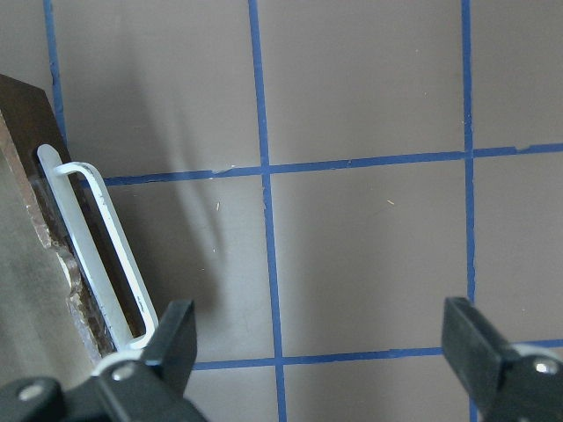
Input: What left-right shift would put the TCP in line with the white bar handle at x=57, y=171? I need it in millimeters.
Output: From here, 201 mm to the left.
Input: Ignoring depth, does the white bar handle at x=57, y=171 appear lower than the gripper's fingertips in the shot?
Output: No.
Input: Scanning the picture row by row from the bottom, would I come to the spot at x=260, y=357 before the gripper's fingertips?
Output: Yes.
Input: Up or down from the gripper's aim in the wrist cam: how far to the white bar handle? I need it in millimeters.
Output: Jog 32 mm up.
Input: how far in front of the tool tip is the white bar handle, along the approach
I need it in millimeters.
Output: 178 mm more.
